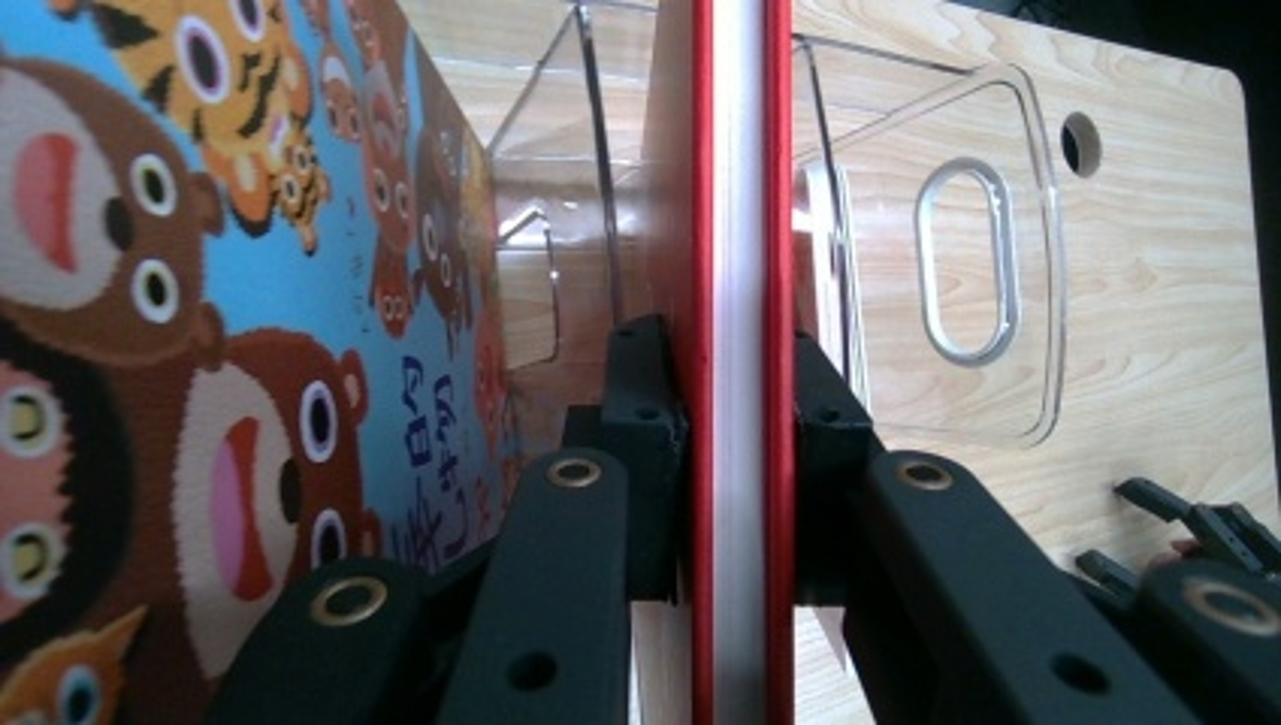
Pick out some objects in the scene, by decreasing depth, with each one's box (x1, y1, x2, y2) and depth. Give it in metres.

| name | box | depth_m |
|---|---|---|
| clear plastic book holder | [792, 36, 1066, 447] | 0.275 |
| blue cartoon animal book | [0, 0, 517, 722] | 0.077 |

